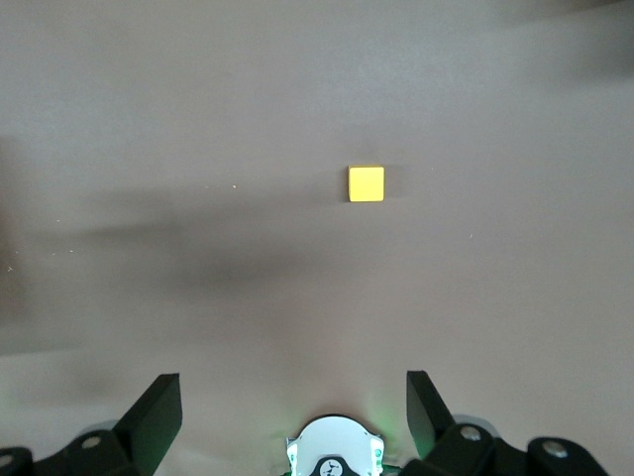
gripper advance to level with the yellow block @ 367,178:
41 centimeters
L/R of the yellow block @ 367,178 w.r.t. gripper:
Right
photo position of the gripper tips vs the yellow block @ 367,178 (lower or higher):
Lower
